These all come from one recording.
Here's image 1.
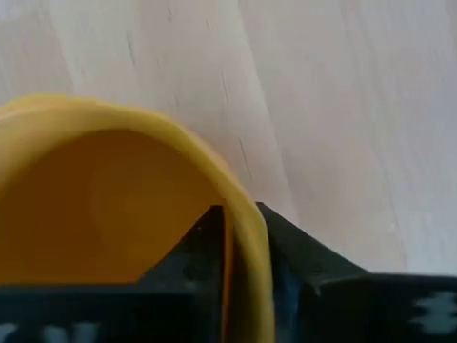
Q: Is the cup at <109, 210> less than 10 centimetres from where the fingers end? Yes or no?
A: Yes.
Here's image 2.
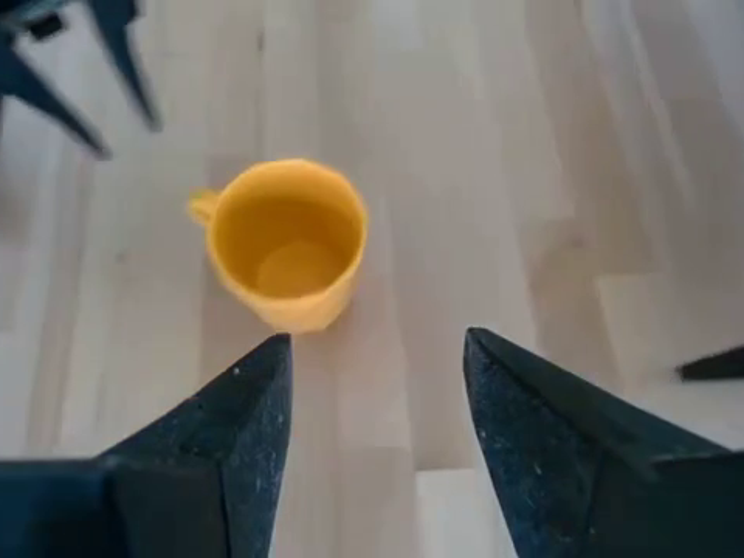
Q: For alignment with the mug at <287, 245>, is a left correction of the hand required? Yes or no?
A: Yes.
